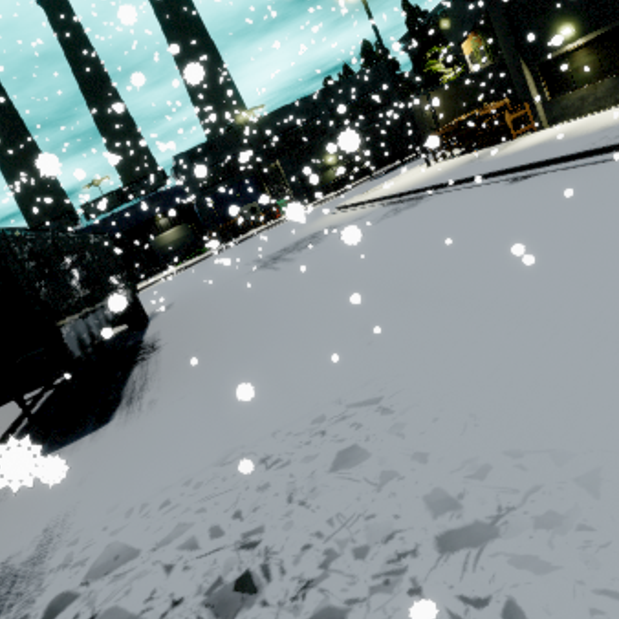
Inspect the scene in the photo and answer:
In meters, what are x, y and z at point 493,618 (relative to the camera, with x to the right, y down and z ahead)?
(0.98, 1.66, 3.16)

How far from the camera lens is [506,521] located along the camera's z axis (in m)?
3.82

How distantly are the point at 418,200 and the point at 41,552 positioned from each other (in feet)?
62.2

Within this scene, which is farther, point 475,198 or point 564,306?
point 475,198

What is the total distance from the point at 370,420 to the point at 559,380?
6.07 feet

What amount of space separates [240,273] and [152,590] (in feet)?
71.0

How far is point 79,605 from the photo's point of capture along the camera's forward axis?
5020 millimetres

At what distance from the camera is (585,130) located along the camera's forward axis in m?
18.3

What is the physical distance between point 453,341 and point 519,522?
3.65 m

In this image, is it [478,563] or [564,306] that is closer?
[478,563]

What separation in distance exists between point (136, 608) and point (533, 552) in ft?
10.1

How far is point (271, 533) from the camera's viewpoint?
15.8ft

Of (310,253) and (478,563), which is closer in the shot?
(478,563)

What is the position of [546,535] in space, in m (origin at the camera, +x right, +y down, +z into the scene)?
(1.41, 1.36, 3.56)

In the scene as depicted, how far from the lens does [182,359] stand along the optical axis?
1347 cm

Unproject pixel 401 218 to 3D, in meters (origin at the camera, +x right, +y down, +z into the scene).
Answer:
(3.02, -2.97, 19.78)

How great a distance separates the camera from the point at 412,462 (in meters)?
4.98

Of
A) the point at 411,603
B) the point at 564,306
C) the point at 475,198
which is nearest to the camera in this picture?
the point at 411,603

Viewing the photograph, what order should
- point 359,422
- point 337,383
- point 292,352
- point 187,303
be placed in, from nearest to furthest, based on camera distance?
point 359,422 → point 337,383 → point 292,352 → point 187,303

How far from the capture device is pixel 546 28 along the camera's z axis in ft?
75.6

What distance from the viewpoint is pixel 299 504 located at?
5.11 m

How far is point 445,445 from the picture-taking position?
5007 millimetres

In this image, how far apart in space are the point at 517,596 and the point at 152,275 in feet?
212
